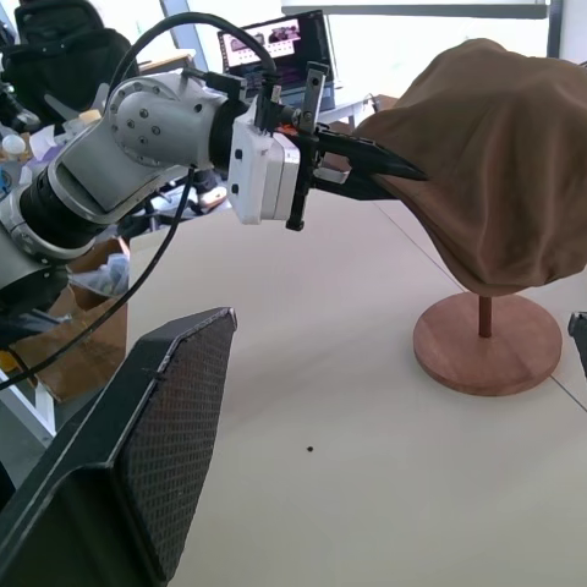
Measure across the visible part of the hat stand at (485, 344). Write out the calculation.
Actual span ≈ 13.5 cm
Endpoints: (413, 340), (561, 349)
Span in pixels = sqrt((561 - 413)^2 + (349 - 340)^2) = 148 px
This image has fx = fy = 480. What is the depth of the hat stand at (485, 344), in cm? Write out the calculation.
Depth = focal length * actual span / span in pixels = 480 * 13.5 / 148 = 43.8 cm
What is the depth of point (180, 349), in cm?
7.4
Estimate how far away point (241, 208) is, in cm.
26.8
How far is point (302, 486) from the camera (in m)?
0.383
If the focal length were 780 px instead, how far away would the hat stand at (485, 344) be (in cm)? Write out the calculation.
Depth = focal length * actual span / span in pixels = 780 * 13.5 / 148 = 71.1 cm
